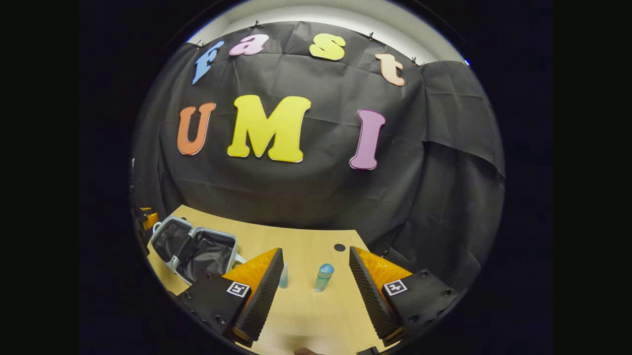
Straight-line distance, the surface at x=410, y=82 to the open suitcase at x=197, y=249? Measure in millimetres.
They're about 1441 millimetres apart.
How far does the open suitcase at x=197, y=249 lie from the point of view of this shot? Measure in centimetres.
Close to 40.1 centimetres.
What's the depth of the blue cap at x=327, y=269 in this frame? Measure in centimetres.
34.8 centimetres.
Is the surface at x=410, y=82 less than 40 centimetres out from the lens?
no
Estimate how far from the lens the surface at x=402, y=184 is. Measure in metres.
It's 0.800 metres away.
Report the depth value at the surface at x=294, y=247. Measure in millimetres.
The surface at x=294, y=247 sits about 607 millimetres away.
